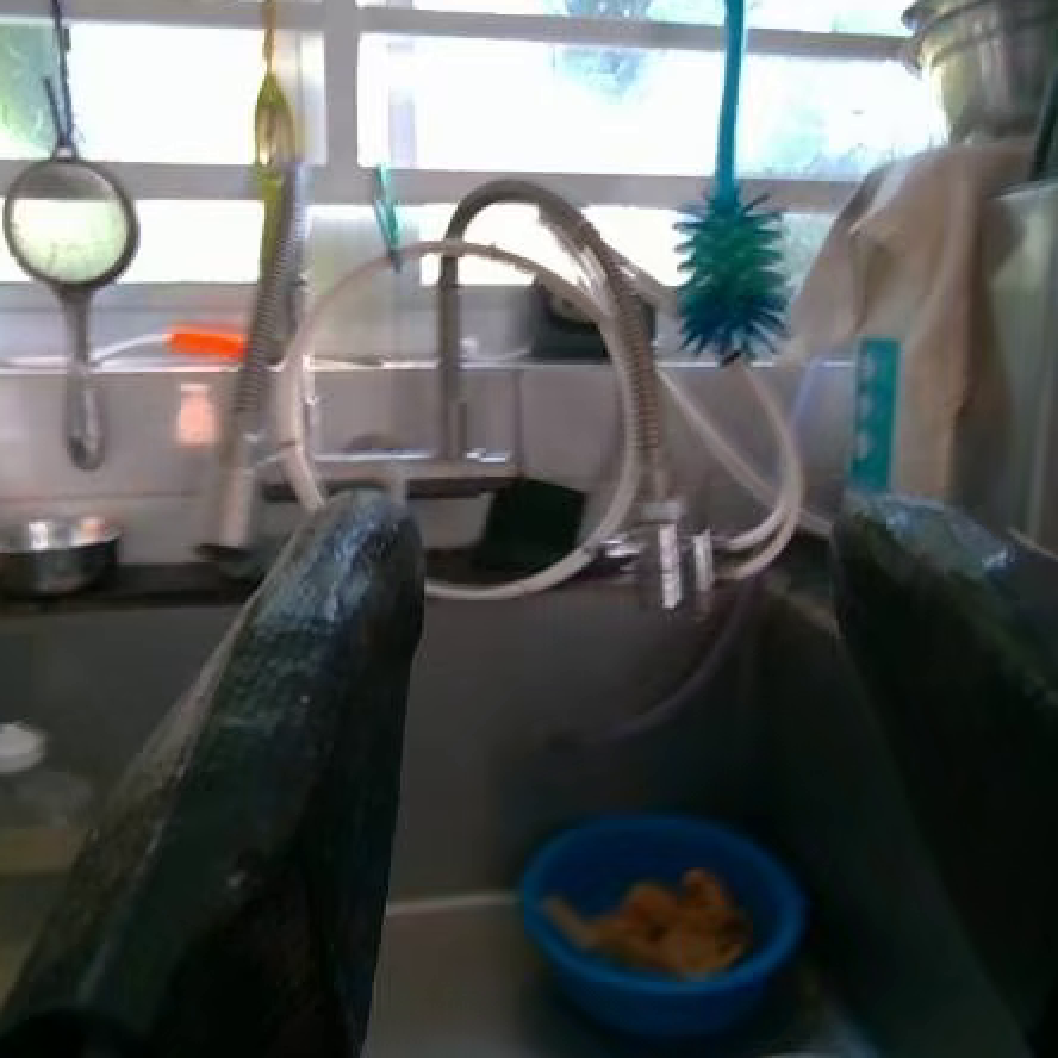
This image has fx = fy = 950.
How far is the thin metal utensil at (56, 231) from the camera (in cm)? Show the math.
Real size ≈ 8.0 cm
Edges: (7, 246), (135, 208)
Apparent size = √((135 - 7)² + (246 - 208)²) = 134 px
Distance = focal length · real size / apparent size = 950 · 8.0 / 134 = 56.7 cm
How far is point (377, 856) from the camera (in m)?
0.077
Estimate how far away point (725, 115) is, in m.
0.532
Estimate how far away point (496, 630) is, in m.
0.595
